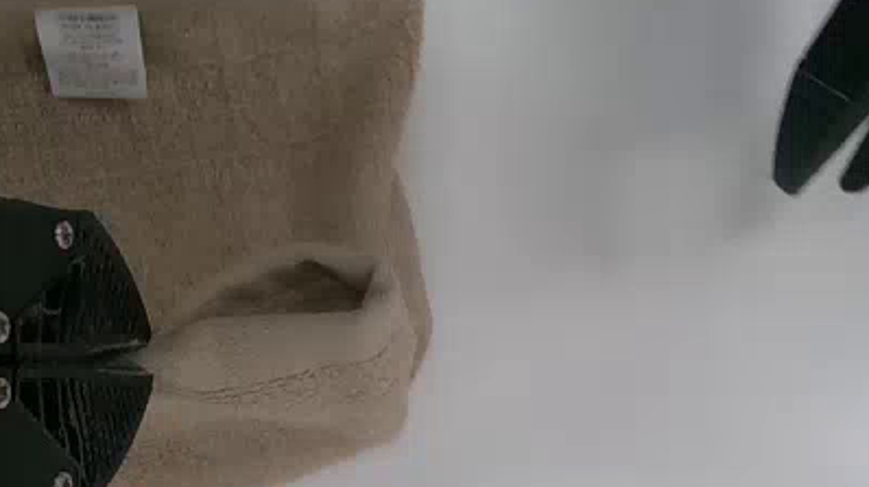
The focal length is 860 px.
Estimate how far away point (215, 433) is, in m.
0.309
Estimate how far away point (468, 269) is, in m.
0.360
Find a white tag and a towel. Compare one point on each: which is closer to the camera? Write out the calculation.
White tag: at (92, 53), depth ≈ 26.8 cm
Towel: at (243, 186), depth ≈ 30.3 cm
Comparison: 26.8 < 30.3
Answer: white tag
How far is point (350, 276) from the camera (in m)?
0.301
